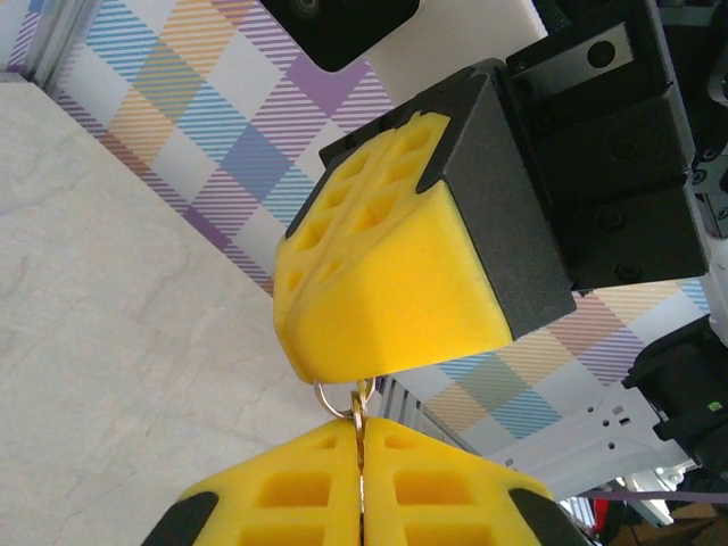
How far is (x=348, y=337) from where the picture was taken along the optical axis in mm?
79

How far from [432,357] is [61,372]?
1.432ft

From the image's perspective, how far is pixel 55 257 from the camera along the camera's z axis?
478mm

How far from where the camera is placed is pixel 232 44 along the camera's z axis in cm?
63.1

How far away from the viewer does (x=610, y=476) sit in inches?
14.04

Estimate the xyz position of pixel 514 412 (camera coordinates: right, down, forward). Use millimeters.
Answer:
(272, 238, 768)

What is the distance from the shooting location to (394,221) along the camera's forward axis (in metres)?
0.08

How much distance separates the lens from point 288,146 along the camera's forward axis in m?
0.67

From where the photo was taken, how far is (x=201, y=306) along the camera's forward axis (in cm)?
58.2

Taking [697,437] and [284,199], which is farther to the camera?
[284,199]

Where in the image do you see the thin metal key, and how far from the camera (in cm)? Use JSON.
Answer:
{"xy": [362, 407], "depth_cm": 8.7}

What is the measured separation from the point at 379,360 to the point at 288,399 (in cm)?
52.9

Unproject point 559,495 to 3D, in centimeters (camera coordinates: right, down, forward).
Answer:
(17.0, 18.7, 37.3)

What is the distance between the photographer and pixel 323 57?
0.429 ft

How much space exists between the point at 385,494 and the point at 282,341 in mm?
31

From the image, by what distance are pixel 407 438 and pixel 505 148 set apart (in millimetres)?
63

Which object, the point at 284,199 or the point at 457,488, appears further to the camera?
the point at 284,199

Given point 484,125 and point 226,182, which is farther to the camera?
point 226,182
